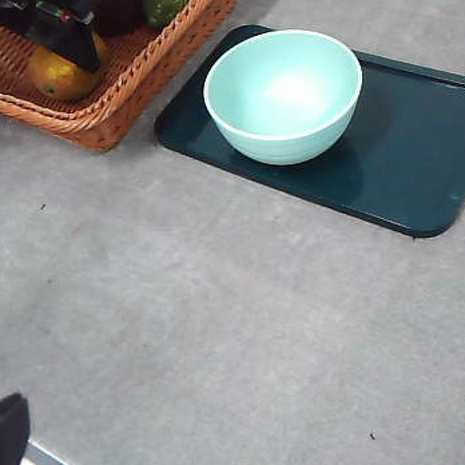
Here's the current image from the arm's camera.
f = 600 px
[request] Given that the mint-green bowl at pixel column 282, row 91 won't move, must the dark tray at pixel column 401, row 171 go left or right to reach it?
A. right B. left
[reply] B
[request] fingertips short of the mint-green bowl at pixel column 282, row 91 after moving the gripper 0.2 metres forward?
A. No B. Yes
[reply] B
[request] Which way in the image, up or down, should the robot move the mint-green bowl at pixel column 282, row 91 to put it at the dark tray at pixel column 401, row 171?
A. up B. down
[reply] B
